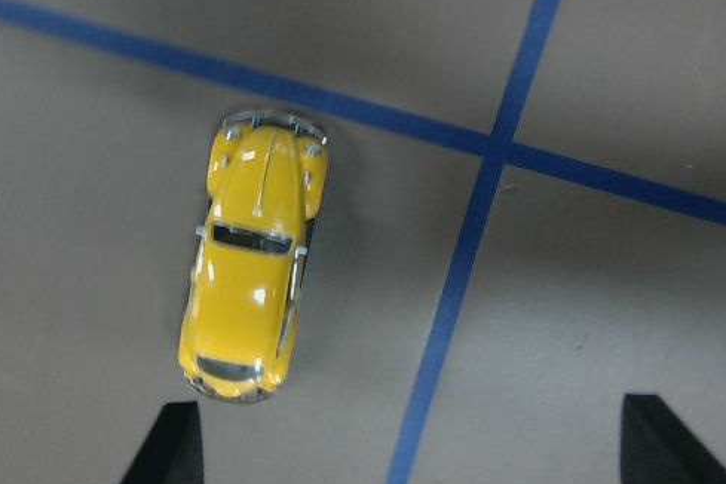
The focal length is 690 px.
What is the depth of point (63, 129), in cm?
29.1
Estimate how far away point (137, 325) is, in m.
0.308
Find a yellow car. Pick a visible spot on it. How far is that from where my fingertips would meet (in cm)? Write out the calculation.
Where the fingertips would meet: at (404, 418), depth ≈ 16.0 cm
Yellow car: at (266, 175), depth ≈ 27.1 cm
Forward = object depth - fingertip depth = 27.1 - 16.0 = 11.1 cm
Right of the fingertips ≈ -4.6 cm
Down from the fingertips ≈ -5.5 cm
Total distance = √(forward² + right² + down²) = √(11.1² + (-4.6)² + (-5.5)²) = 13.2 cm
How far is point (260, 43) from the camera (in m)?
0.287
